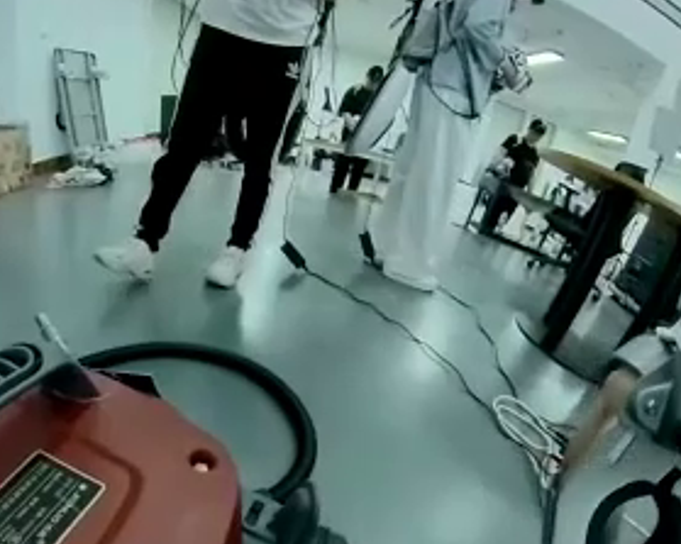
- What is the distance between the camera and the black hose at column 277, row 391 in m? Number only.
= 0.79
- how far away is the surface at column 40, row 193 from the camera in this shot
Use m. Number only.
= 2.00
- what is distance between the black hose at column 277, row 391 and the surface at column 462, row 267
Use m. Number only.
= 1.90
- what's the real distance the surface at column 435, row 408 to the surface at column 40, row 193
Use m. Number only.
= 2.62
